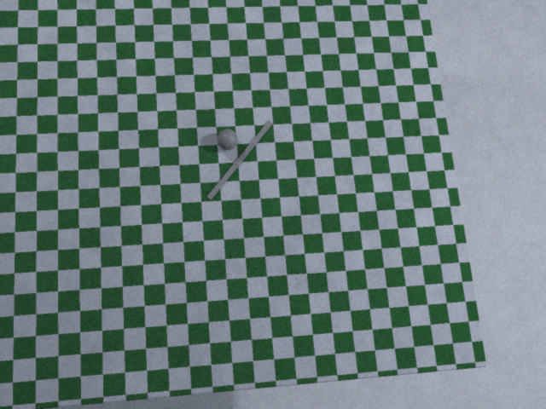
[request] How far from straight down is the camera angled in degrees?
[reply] 16 degrees
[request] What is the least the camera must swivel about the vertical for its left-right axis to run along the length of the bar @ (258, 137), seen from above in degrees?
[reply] 54 degrees
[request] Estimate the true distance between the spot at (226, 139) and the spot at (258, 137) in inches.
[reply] 3 inches
